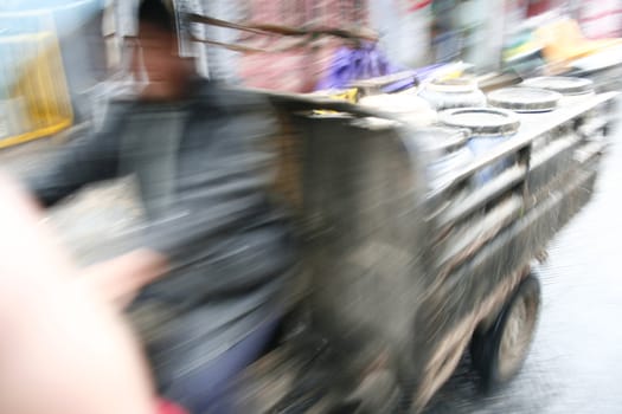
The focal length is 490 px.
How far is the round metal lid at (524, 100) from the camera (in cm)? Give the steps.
Edge pixels: (487, 100), (560, 100)
Real size ≈ 38.5 cm
Size in the image = 560 − 487 = 73 px
Distance from the camera = focal length × real size / size in the image = 490 × 38.5 / 73 = 258.4 cm
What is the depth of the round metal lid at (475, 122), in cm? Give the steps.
Edge pixels: (439, 120), (520, 120)
Real size ≈ 35.4 cm
Size in the image = 520 − 439 = 81 px
Distance from the camera = focal length × real size / size in the image = 490 × 35.4 / 81 = 214.1 cm
